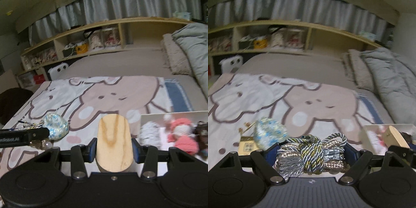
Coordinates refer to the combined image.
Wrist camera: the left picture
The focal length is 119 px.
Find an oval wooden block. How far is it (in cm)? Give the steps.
Pixel: (113, 142)
Endpoints: (96, 144), (131, 142)
Size in pixels = sqrt((131 - 96)^2 + (144 - 142)^2) = 35 px
True size ≈ 3.6 cm
Depth = focal length * true size / size in pixels = 119 * 3.6 / 35 = 12.2 cm
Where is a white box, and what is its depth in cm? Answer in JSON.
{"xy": [184, 114], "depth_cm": 27.8}
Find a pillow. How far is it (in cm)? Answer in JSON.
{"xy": [175, 56], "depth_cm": 59.3}
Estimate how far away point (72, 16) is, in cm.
105.4
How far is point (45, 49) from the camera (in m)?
1.199
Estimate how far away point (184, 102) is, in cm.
37.9
